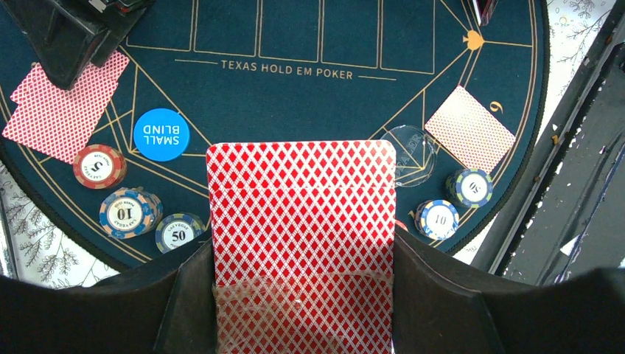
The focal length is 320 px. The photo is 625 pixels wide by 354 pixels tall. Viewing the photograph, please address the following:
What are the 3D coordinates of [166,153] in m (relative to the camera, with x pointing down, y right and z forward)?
(-0.026, -0.139, 0.296)

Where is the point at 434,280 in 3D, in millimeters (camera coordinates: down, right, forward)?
(25, 30, 78)

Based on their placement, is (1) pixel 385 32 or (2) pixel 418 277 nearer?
(2) pixel 418 277

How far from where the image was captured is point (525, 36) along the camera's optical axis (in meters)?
0.354

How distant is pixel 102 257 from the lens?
29.1 centimetres

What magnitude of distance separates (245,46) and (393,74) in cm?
15.4

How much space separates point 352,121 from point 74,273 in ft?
0.993

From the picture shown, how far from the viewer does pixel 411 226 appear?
328mm

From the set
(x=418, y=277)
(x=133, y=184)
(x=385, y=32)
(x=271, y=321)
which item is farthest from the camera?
(x=385, y=32)

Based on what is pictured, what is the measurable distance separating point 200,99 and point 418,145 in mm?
224

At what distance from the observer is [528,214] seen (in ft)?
1.154

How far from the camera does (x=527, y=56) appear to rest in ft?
1.158

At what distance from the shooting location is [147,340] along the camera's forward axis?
6.2 centimetres

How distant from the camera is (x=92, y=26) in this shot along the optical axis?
0.213m

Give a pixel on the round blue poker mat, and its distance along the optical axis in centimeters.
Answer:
(309, 110), 32.0 centimeters

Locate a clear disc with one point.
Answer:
(409, 151)

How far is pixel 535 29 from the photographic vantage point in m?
0.356

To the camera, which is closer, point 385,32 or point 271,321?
point 271,321

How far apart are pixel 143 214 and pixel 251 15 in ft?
0.712
